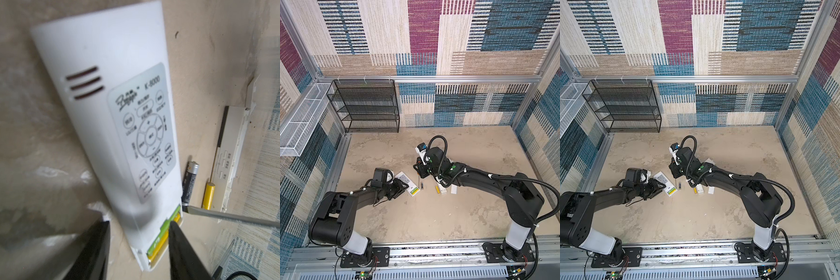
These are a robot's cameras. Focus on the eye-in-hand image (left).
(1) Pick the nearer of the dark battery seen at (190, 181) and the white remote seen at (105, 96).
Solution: white remote
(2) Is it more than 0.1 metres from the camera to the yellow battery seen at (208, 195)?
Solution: Yes.
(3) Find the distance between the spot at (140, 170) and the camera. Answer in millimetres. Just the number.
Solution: 81
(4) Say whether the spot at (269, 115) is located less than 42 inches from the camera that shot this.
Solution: Yes.
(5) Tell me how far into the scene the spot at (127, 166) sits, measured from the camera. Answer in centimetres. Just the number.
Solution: 7.4
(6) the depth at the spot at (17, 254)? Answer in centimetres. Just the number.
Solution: 6.5
